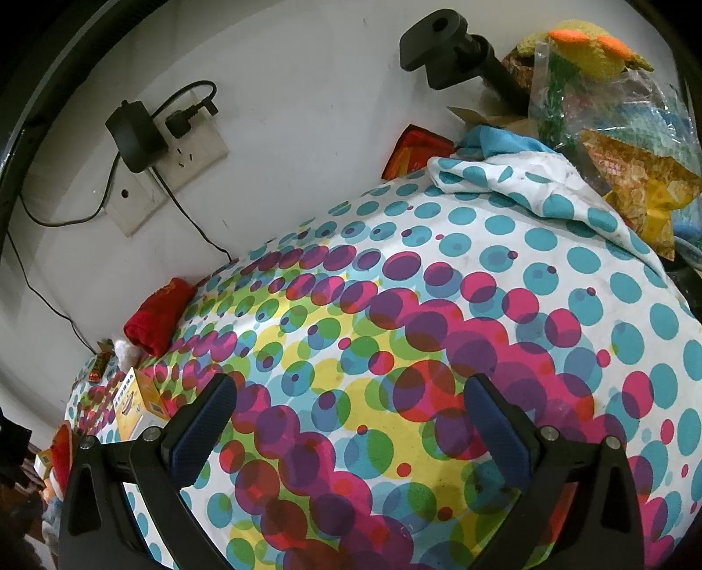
Of the two, the spot at pixel x=174, y=212 and the spot at pixel x=326, y=387, the one nearest the camera is the spot at pixel x=326, y=387.
Depth-wise, of the spot at pixel x=166, y=313 and the spot at pixel x=326, y=321, the nearer is the spot at pixel x=326, y=321.
In camera coordinates, the spot at pixel x=334, y=182 has a depth of 27.7 centimeters.
Looking through the camera, the spot at pixel x=348, y=202 is about 28.5 centimeters away.
The image puts the spot at pixel x=343, y=209 at a depth of 27.7 centimeters.
